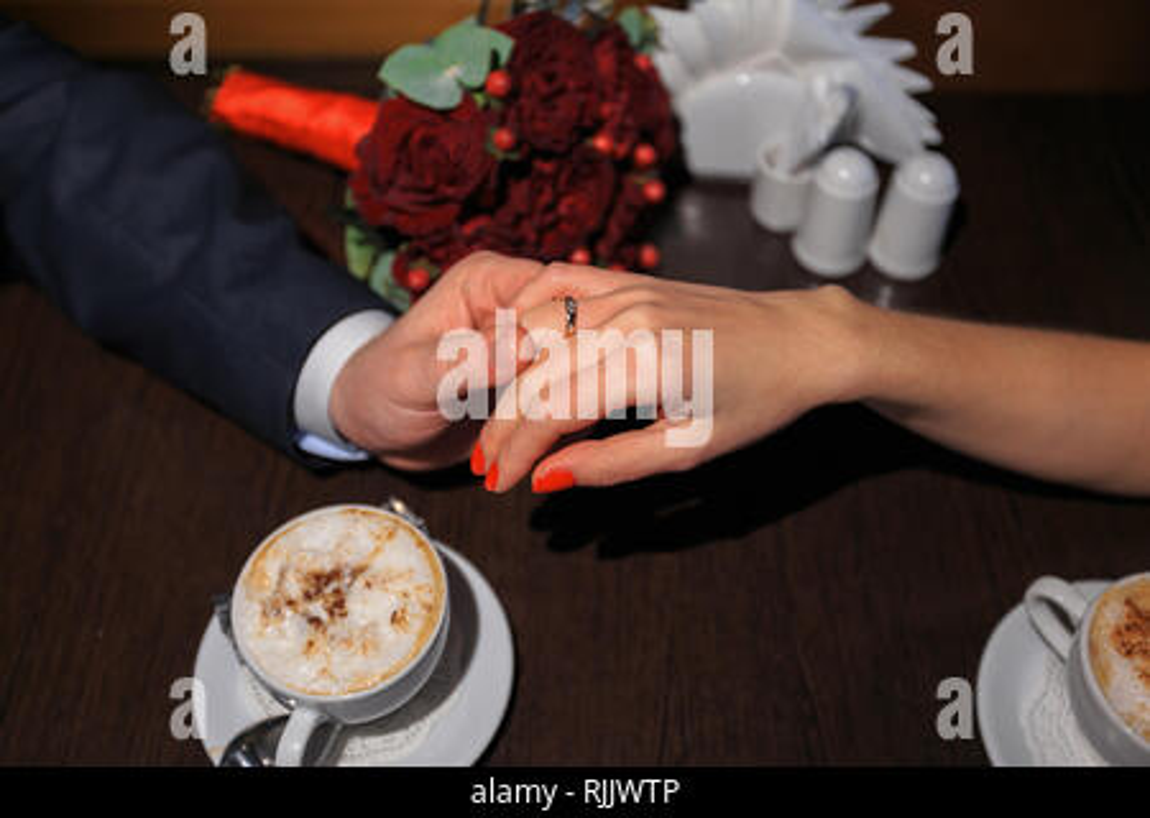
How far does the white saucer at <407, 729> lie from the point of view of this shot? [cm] approx. 65.6 cm
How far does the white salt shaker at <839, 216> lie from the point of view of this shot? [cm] approx. 81.0 cm
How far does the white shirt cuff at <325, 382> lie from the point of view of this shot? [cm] approx. 76.1 cm
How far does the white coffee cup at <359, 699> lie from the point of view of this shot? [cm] approx. 61.6 cm
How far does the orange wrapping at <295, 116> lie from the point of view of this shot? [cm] approx. 86.9 cm
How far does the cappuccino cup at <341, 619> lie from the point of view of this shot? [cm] approx. 64.0 cm
